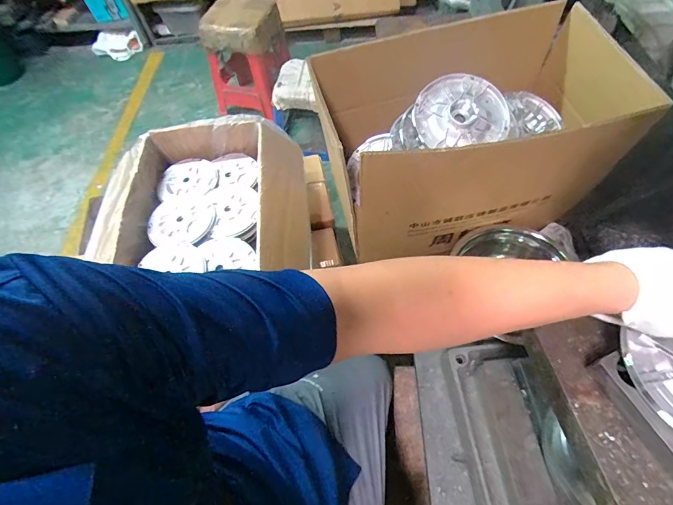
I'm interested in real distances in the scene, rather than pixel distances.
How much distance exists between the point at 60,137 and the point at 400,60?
7.103 feet

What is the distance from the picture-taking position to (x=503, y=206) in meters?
0.658

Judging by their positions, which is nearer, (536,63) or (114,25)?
(536,63)

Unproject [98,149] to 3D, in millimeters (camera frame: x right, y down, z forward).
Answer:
(-1170, -504, 1847)

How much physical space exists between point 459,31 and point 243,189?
51.1 centimetres

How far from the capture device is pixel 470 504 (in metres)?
0.551

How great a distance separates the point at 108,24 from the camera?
7.295 ft

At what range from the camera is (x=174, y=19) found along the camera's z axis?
2.374 meters

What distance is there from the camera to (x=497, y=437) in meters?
0.544

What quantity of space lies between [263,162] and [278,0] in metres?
1.577

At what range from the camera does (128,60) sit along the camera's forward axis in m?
2.264

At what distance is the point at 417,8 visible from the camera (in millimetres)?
2124

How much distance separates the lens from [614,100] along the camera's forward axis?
61.4cm

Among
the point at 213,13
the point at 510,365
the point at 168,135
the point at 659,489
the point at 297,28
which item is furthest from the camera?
the point at 297,28

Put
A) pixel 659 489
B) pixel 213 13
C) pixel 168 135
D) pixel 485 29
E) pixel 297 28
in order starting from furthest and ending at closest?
pixel 297 28
pixel 213 13
pixel 168 135
pixel 485 29
pixel 659 489

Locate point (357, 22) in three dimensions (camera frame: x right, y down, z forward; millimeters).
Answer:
(122, -1305, 2137)

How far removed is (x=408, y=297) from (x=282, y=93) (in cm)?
149.3

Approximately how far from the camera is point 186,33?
2.399 meters

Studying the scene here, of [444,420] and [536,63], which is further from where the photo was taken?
[536,63]

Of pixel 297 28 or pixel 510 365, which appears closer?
pixel 510 365

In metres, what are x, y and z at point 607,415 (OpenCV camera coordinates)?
(0.233, 0.140, 0.323)

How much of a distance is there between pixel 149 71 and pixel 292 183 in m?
2.170

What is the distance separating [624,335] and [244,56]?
6.018 ft
